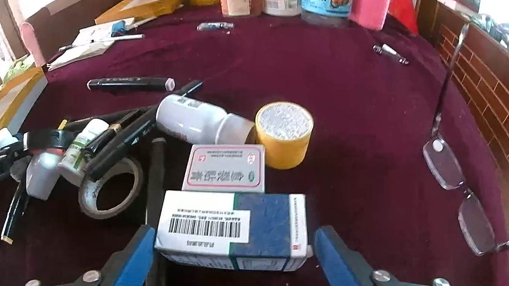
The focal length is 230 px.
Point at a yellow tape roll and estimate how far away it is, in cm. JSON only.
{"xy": [284, 133], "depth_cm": 14.8}
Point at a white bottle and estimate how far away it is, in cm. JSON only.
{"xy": [192, 118], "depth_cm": 16.8}
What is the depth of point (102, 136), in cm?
16.4
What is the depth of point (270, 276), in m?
0.124
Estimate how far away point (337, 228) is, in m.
0.139
